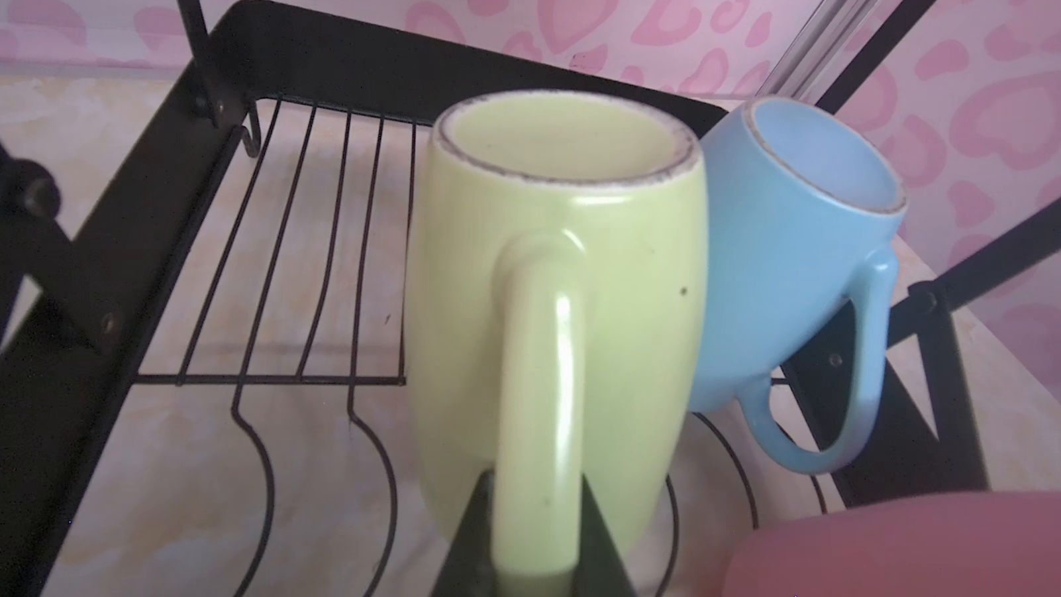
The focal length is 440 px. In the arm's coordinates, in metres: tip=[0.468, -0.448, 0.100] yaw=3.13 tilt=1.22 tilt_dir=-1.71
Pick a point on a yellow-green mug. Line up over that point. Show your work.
Yellow-green mug: at (561, 225)
Where the gripper would land: (531, 494)
Error right in the picture ≈ -0.009 m, ignoring height (the point only appears right of the landing spot because of the viewpoint)
Error up in the picture ≈ 0.027 m
Picture right, in the arm's axes = (cos(yaw), sin(yaw)) = (cos(3.13), sin(3.13)) = (-1.000, 0.012)
Picture up, in the arm's axes = (-sin(yaw), cos(yaw)) = (-0.012, -1.000)
Move = error right × picture right + error up × picture up = -0.009 × (-1.000, 0.012) + 0.027 × (-0.012, -1.000) = (0.009, -0.027) m
Target = tip + move = (0.468, -0.448) + (0.009, -0.027) = (0.477, -0.475) m
Distance to move = √(0.009² + (-0.027)²) = 0.028 m
Lined up before moving (within 0.02 m)? 0.028 ≥ 0.02, so no
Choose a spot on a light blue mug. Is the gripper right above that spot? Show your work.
Light blue mug: at (808, 201)
Where the gripper would land: (531, 494)
Error right in the picture ≈ 0.073 m
Error up in the picture ≈ 0.069 m
Picture right, in the arm's axes = (cos(yaw), sin(yaw)) = (cos(3.13), sin(3.13)) = (-1.000, 0.012)
Picture up, in the arm's axes = (-sin(yaw), cos(yaw)) = (-0.012, -1.000)
Move = error right × picture right + error up × picture up = 0.073 × (-1.000, 0.012) + 0.069 × (-0.012, -1.000) = (-0.074, -0.068) m
Target = tip + move = (0.468, -0.448) + (-0.074, -0.068) = (0.394, -0.516) m
Distance to move = √((-0.074)² + (-0.068)²) = 0.100 m
Lined up (within 0.02 m)? 0.100 ≥ 0.02, so no
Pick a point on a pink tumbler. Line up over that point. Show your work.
Pink tumbler: at (971, 565)
Where the gripper would land: (531, 494)
Error right in the picture ≈ 0.093 m
Error up in the picture ≈ -0.012 m
Picture right, in the arm's axes = (cos(yaw), sin(yaw)) = (cos(3.13), sin(3.13)) = (-1.000, 0.012)
Picture up, in the arm's axes = (-sin(yaw), cos(yaw)) = (-0.012, -1.000)
Move = error right × picture right + error up × picture up = 0.093 × (-1.000, 0.012) + (-0.012) × (-0.012, -1.000) = (-0.093, 0.013) m
Target = tip + move = (0.468, -0.448) + (-0.093, 0.013) = (0.375, -0.435) m
Distance to move = √((-0.093)² + 0.013²) = 0.094 m
Lined up before moving (within 0.02 m)? 0.094 ≥ 0.02, so no
